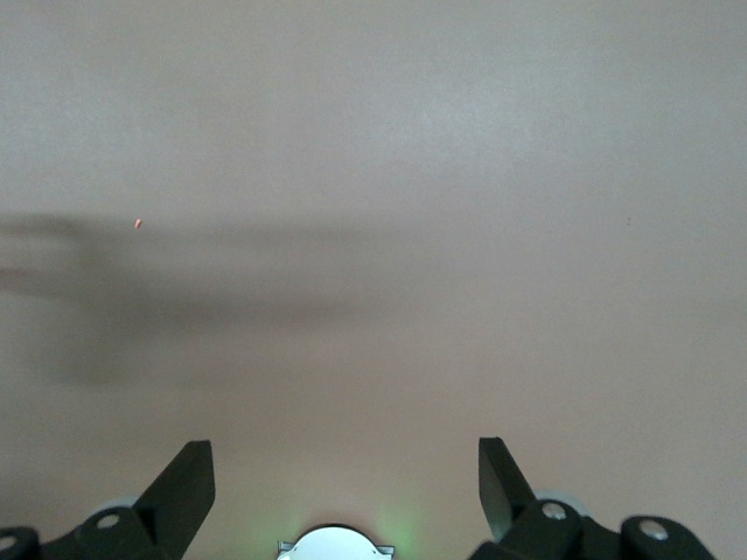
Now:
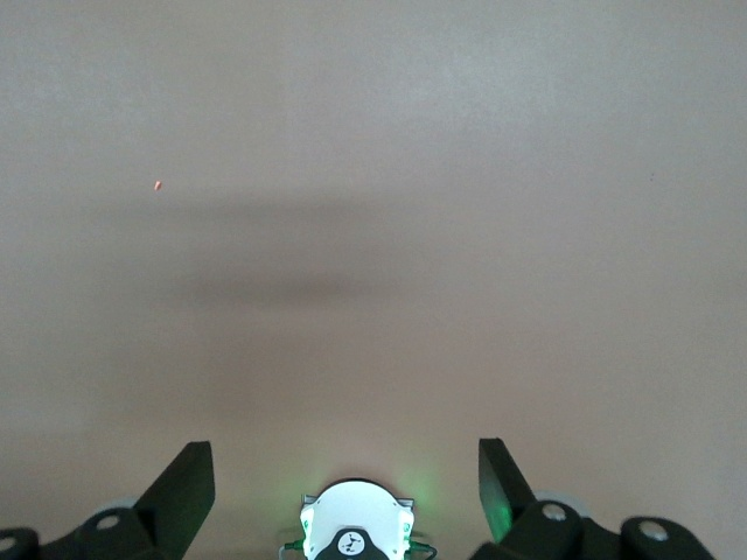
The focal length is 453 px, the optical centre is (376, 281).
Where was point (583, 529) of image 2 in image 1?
on the gripper
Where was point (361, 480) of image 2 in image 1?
[340, 525]
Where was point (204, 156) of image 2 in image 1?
[186, 196]
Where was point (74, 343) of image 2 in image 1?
[46, 381]
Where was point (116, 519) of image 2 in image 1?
on the gripper
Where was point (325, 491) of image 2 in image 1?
[302, 538]
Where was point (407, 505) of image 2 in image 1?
[388, 553]
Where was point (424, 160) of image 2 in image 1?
[404, 202]
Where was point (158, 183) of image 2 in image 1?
[138, 221]
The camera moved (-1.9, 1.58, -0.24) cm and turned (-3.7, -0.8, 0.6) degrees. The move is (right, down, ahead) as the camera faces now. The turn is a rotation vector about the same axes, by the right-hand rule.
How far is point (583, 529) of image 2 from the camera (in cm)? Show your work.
Match in image 1: it moves with the camera, so can't triangulate
Depth ≈ 10.0 cm
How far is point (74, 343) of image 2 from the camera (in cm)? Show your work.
Match in image 1: (46, 381)
Lens distortion: small
Without the rotation = (46, 381) rotated by (3.7, 0.8, -0.6) degrees = (60, 353)
Shift in x = 60 − 74 = -14 px
Pixels from centre = 60 − 376 = -316 px
Depth = (focal length × move right − pixels from centre × move ahead) / shift = (453 × (-1.9) − (-316) × (-0.24)) / (-14) = (-860.7 − 75.84) / (-14) = -936.54 / (-14) = 66.9 cm
